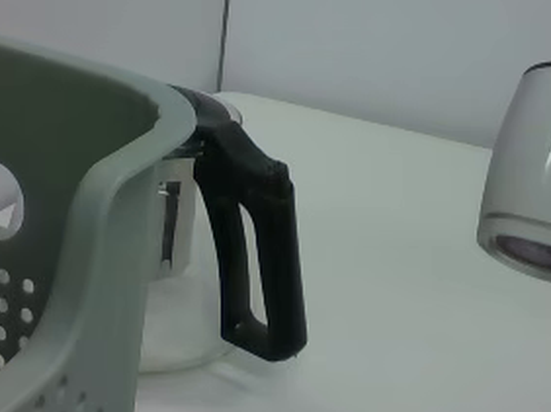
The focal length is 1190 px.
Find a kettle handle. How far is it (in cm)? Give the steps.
Position in the image: (241, 178)
Endpoints: (232, 119), (274, 359)
Apparent span = √((274 − 232)² + (359 − 119)²) = 244 px
Physical span ≈ 11.0 cm
Distance from the camera = focal length × physical span ÷ apparent span = 1190 × 11.0 ÷ 244 = 53.6 cm
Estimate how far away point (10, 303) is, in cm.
37.9
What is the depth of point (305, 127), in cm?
90.1
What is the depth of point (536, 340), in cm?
62.8
